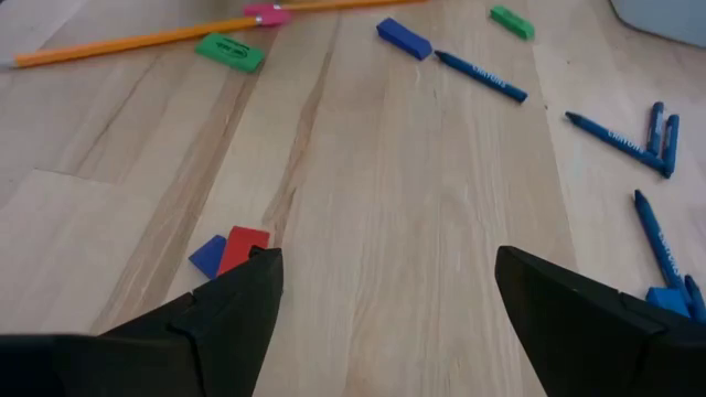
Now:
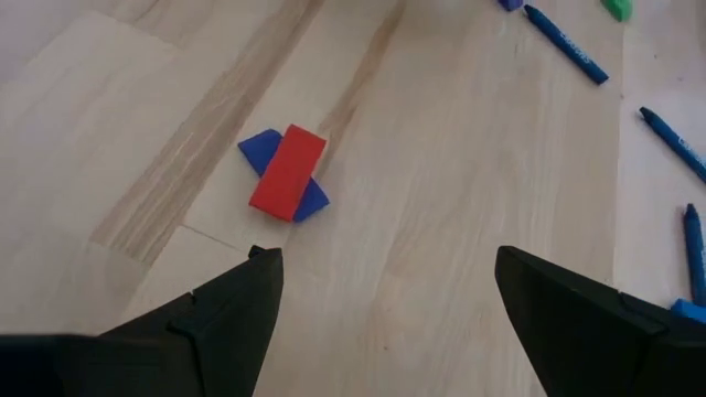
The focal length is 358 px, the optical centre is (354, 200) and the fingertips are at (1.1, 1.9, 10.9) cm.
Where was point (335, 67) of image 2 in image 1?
[268, 159]
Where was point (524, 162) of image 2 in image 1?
[467, 196]
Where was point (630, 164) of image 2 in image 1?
[570, 168]
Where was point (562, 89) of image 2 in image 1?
[487, 117]
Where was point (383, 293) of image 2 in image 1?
[355, 365]
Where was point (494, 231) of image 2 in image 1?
[453, 271]
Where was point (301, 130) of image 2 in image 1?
[244, 229]
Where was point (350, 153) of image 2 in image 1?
[297, 234]
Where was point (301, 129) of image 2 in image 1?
[244, 228]
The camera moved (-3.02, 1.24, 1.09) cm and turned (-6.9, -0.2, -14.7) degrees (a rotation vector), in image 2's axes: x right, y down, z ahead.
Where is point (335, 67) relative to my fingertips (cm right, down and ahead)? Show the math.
In image 1: (268, 159)
Lens distortion: small
With the camera's turn undone = (268, 159) rotated by (6.9, 0.2, 14.7) degrees = (286, 94)
Disparity in x = 286 - 335 = -49 px
Pixels from centre = 286 - 354 = -68 px
Depth = (focal length × move right - pixels from centre × move ahead) / disparity = (358 × (-3.02) - (-68) × 1.09) / (-49) = (-1081.16 - (-74.12)) / (-49) = -1007.04 / (-49) = 20.6 cm
Right of the camera = (x - centre x) × depth / focal length = (335 - 354) × 20.6 / 358 = -1.1 cm
Down from the camera = (y - centre y) × depth / focal length = (67 - 200) × 20.6 / 358 = -7.7 cm
Offset = (right, down, depth) - fingertips = (-1.1, -7.7, 20.6) - (1.1, 1.9, 10.9) = (-2.2, -9.6, 9.7) cm
Is that point where the fingertips would close? no
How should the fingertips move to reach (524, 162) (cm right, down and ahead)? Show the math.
In image 1: (467, 196)
Lens distortion: small
With the camera's turn undone = (467, 196) rotated by (6.9, 0.2, 14.7) degrees = (472, 182)
Disparity in x = 472 - 524 = -52 px
Pixels from centre = 472 - 354 = 118 px
Depth = (focal length × move right - pixels from centre × move ahead) / disparity = (358 × (-3.02) - 118 × 1.09) / (-52) = (-1081.16 - 128.62) / (-52) = -1209.78 / (-52) = 23.3 cm
Right of the camera = (x - centre x) × depth / focal length = (524 - 354) × 23.3 / 358 = 11.1 cm
Down from the camera = (y - centre y) × depth / focal length = (162 - 200) × 23.3 / 358 = -2.5 cm
Offset = (right, down, depth) - fingertips = (11.1, -2.5, 23.3) - (1.1, 1.9, 10.9) = (10.0, -4.4, 12.4) cm
Is that point where the fingertips would close? no
